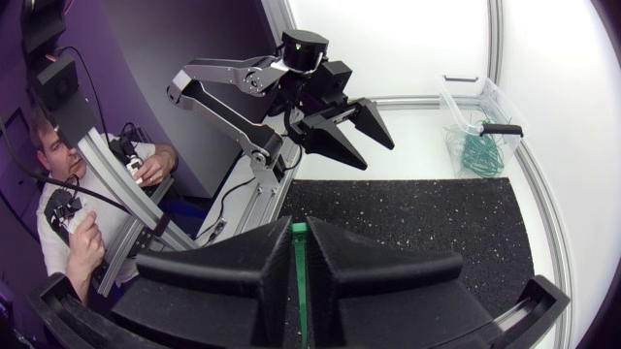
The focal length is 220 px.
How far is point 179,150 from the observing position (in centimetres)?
137.5

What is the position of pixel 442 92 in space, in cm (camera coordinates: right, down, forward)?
(35.2, -17.7, 44.7)

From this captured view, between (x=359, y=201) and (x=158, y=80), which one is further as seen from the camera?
(x=158, y=80)

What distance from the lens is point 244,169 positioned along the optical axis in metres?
0.70

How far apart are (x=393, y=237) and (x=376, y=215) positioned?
6.3cm

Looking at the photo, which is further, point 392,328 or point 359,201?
point 359,201

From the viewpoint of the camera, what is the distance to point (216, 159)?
67.97 inches

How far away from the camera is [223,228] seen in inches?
21.15

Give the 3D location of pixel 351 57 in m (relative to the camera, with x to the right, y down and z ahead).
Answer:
(0.173, -0.364, 0.682)

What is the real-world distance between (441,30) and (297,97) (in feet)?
1.93

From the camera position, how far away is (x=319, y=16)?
1.985 ft

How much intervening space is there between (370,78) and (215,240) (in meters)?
0.71

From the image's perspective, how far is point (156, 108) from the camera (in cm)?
116.9

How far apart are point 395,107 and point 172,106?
1.35 m

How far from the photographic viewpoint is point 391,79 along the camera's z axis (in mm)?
694

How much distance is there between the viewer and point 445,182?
43.8 centimetres

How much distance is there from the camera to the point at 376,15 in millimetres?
552

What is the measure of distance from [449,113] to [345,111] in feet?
1.18

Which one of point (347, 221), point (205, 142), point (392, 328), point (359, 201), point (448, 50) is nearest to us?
point (392, 328)

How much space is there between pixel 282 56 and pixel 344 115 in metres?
0.14

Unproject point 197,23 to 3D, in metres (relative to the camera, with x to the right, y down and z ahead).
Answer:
(-0.821, -1.106, 1.344)

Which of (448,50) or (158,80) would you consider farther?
(158,80)

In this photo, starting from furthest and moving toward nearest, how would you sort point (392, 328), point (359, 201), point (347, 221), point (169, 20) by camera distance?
1. point (169, 20)
2. point (359, 201)
3. point (347, 221)
4. point (392, 328)
